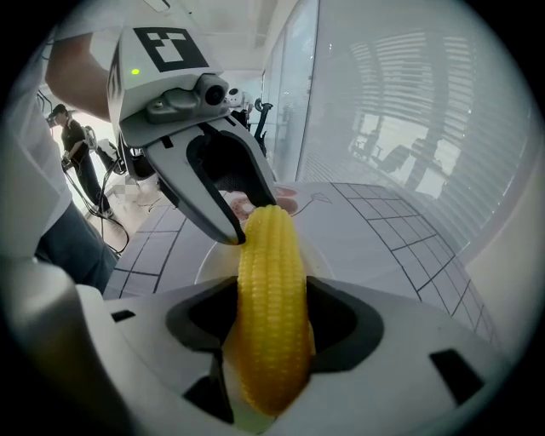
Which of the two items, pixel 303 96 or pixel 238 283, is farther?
pixel 303 96

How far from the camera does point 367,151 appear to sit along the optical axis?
1.265 feet

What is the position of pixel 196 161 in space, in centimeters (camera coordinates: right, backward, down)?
(-5.4, -8.0, -3.8)

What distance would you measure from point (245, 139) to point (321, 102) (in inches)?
31.93

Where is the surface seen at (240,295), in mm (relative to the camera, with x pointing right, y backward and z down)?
(-21, -76, 54)

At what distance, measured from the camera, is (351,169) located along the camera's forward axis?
1.598ft

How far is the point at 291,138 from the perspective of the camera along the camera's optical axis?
1.14 m

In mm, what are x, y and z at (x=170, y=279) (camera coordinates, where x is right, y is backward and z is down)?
(-107, -105, 69)

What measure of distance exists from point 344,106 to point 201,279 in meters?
0.75

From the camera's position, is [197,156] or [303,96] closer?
[197,156]

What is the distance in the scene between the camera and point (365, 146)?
389mm

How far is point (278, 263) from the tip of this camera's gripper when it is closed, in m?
0.03

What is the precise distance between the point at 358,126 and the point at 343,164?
182 mm

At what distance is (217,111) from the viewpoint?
0.300 ft

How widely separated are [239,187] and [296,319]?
134 mm

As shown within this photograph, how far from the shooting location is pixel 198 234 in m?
0.15

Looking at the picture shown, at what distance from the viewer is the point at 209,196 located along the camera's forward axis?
0.08 metres

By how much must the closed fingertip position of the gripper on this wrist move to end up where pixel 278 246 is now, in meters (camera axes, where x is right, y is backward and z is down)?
(0.011, 0.012, -0.029)

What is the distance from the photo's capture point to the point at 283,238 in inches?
3.90

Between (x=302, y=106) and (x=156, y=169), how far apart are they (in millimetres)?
1146

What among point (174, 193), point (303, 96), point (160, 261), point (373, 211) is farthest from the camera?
point (303, 96)

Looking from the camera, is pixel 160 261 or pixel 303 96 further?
pixel 303 96

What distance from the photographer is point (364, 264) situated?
5.16 inches

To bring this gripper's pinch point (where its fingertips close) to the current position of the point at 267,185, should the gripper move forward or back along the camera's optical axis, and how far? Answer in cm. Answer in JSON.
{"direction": "forward", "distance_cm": 2.1}

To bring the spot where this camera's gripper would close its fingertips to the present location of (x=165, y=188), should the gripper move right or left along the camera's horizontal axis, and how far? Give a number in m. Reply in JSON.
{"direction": "left", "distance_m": 0.066}

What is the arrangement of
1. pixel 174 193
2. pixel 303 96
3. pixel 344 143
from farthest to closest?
pixel 303 96 → pixel 344 143 → pixel 174 193
